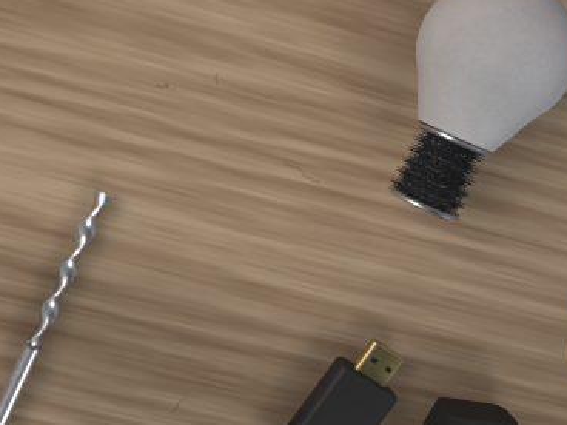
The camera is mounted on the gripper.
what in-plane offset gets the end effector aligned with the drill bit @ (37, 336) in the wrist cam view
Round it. left 3 cm; down 3 cm
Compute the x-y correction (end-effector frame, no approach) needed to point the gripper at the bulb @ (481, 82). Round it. right 4 cm; up 3 cm
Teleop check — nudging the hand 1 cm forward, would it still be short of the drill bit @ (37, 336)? yes
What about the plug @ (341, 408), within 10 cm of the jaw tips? yes
